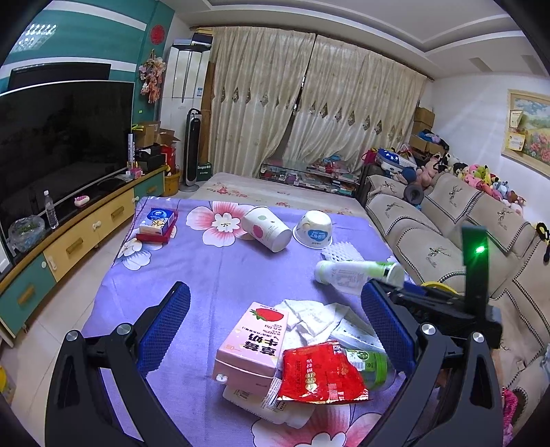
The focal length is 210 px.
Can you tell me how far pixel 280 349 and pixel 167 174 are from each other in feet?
7.588

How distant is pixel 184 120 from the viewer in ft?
6.863

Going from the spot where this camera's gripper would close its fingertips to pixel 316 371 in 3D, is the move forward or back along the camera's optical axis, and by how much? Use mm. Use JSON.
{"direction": "forward", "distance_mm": 37}

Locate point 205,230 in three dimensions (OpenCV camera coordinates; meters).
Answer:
(-0.140, 0.008, 0.425)

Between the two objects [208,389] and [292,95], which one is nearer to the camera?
[208,389]

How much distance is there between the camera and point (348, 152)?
2.635 meters

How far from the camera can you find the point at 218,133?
2.596 meters

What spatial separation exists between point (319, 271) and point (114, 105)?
1944 millimetres

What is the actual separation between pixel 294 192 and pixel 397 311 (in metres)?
2.273

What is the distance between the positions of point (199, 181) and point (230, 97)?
3.921ft

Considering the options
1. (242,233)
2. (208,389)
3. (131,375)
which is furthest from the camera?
(242,233)

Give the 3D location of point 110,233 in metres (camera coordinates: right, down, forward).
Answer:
(-1.319, 0.056, 1.349)

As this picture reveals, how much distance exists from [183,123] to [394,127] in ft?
8.951

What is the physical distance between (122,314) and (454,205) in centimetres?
224.2

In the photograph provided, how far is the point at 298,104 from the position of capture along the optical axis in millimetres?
2428

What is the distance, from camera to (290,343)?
0.240 meters

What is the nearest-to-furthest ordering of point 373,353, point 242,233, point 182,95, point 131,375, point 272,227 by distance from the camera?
point 131,375
point 373,353
point 272,227
point 242,233
point 182,95

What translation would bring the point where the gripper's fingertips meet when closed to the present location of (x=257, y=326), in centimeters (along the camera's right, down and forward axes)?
(-1.5, 6.4, 6.1)

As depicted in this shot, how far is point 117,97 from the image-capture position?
1146mm

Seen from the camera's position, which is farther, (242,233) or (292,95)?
(292,95)

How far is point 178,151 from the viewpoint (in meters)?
2.187

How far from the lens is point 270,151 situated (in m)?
2.698

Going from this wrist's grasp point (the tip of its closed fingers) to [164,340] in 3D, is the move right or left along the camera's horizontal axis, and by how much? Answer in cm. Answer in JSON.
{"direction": "left", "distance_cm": 4.8}

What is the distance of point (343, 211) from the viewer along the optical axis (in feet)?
6.744

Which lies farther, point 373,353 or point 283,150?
point 283,150

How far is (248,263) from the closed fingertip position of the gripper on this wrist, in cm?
24.0

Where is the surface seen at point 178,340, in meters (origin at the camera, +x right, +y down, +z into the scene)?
(-0.114, 0.138, 0.212)
